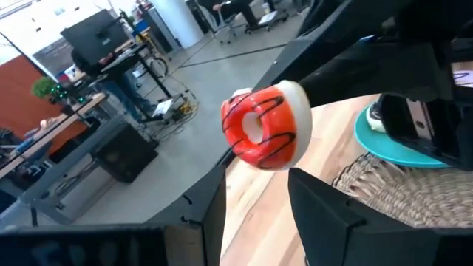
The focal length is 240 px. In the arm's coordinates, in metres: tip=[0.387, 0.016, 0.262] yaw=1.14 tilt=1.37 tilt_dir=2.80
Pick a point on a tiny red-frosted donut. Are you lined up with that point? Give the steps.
Tiny red-frosted donut: pixel (267, 127)
Spot straight below the gripper: (260, 176)
Gap right in the image ≈ 0.012 m
Gap up in the image ≈ -0.001 m
Image right, in the arm's axes = (cos(yaw), sin(yaw)) = (cos(1.14), sin(1.14)) = (0.418, 0.909)
Image up, in the arm's axes = (-sin(yaw), cos(yaw)) = (-0.909, 0.418)
Move = gap right * image right + gap up * image up = 0.012 * (0.418, 0.909) + (-0.001) * (-0.909, 0.418) = (0.006, 0.010) m
Goal = tip + move = (0.387, 0.016) + (0.006, 0.010) = (0.393, 0.026) m
Length of the move = sqrt(0.006^2 + 0.010^2) = 0.012 m
Lined up (within 0.02 m)? 0.012 < 0.02, so yes
